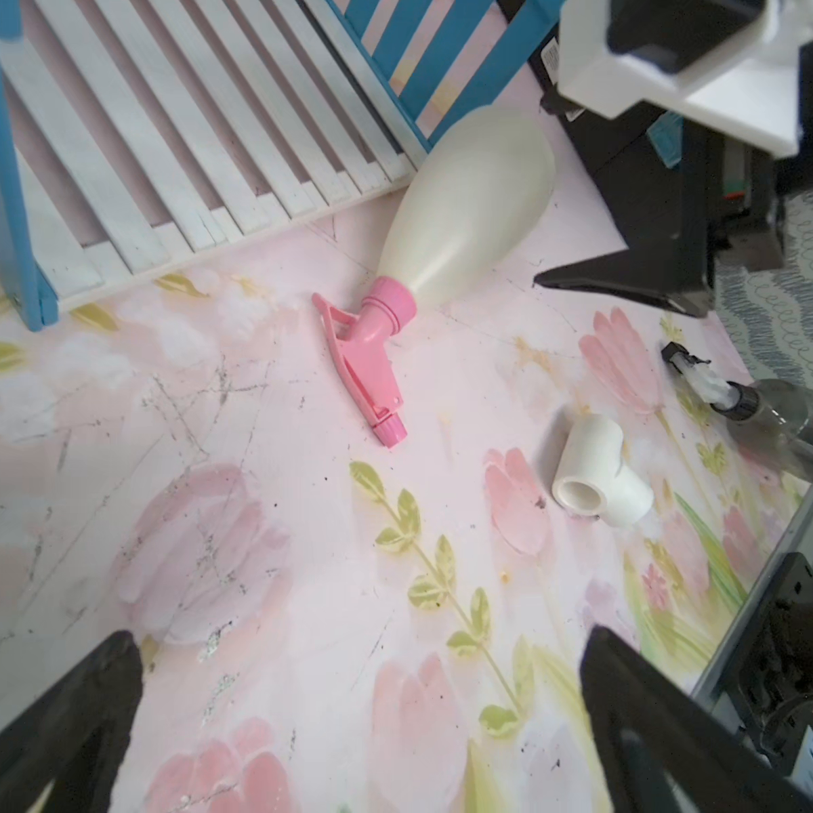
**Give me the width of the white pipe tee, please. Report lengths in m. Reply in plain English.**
Looks like 0.061 m.

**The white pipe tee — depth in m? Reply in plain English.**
Estimated at 0.297 m.

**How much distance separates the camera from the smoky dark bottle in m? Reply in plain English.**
That's 0.424 m.

